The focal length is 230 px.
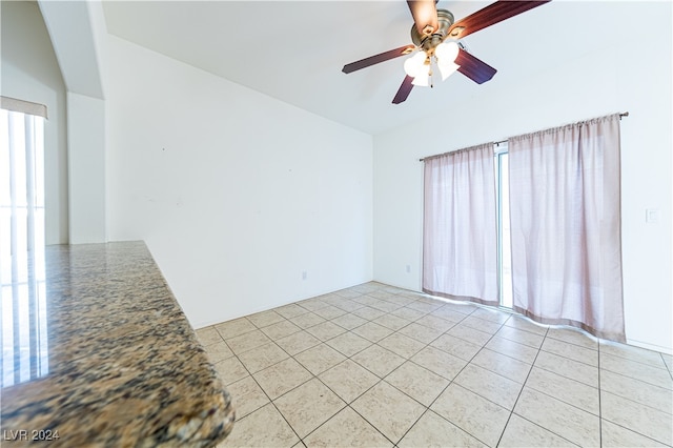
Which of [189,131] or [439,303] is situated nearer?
[189,131]

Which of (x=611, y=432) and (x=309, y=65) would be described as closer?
(x=611, y=432)

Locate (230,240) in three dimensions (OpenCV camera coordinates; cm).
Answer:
(-122, 19, 268)

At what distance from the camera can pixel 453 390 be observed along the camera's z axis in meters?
1.58

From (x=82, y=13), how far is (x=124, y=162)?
1.18 m

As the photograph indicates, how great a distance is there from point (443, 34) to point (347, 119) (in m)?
2.09

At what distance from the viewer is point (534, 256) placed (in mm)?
2510

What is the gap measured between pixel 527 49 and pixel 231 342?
386 centimetres

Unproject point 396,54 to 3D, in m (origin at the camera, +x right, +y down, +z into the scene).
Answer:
(0.45, -1.26, 1.71)

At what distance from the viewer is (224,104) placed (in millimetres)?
2611

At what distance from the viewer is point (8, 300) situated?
588 mm

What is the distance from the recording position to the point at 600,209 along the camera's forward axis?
215 centimetres

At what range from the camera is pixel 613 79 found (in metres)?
2.11

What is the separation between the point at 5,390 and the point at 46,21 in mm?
1951

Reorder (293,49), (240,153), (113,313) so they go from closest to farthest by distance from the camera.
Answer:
(113,313)
(293,49)
(240,153)

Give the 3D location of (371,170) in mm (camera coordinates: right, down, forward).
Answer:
(651, -981, 4270)

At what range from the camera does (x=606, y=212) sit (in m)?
2.12

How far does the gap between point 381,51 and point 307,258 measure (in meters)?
2.59

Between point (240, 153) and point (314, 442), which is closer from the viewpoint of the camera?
point (314, 442)

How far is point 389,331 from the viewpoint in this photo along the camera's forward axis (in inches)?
93.7

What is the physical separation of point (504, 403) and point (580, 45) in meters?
3.05

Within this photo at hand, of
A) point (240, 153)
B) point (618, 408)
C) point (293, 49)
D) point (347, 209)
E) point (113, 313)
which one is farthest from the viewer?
point (347, 209)

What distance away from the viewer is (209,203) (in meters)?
2.54
